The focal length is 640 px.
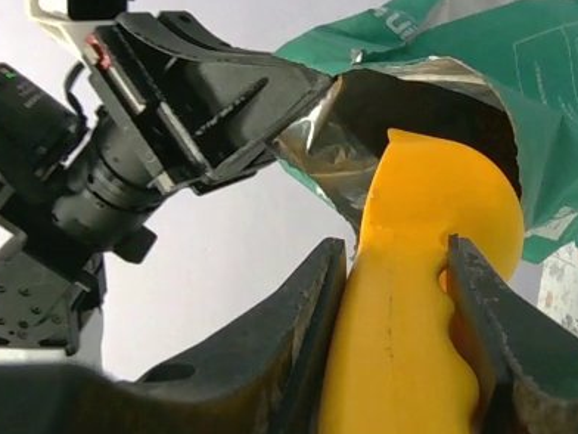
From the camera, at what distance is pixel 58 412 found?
3.5 cm

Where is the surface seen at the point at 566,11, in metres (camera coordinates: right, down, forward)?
(0.146, -0.108, 0.311)

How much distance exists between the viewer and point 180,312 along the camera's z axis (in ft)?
2.85

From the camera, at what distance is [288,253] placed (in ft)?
2.77

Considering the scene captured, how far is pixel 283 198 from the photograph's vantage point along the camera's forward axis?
0.83 metres

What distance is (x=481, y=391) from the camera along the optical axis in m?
0.08

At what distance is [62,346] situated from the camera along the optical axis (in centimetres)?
44.2

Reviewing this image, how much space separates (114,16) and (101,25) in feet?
0.12

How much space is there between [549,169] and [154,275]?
0.66 meters

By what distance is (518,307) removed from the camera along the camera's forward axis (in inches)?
3.69

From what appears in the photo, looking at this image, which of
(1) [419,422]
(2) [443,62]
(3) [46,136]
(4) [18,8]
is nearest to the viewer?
(1) [419,422]

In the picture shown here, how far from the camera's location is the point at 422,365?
3.64 inches

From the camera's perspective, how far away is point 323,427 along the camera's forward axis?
0.273 feet

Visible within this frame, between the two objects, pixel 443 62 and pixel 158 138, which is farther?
pixel 158 138

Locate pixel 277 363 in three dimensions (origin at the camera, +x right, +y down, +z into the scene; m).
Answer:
(-0.001, 0.017, 0.079)

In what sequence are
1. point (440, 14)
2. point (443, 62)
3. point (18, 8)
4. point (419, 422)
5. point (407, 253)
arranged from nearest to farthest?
point (419, 422)
point (407, 253)
point (443, 62)
point (440, 14)
point (18, 8)

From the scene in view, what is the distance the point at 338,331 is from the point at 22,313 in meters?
0.36

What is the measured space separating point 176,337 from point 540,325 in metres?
0.82

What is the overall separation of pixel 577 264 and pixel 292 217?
0.36 meters

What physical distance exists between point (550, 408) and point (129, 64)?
0.33 metres

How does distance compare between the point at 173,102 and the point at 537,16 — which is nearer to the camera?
the point at 537,16

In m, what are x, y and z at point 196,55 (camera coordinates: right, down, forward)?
(-0.046, -0.082, 0.332)

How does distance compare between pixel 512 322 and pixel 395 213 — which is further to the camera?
pixel 395 213
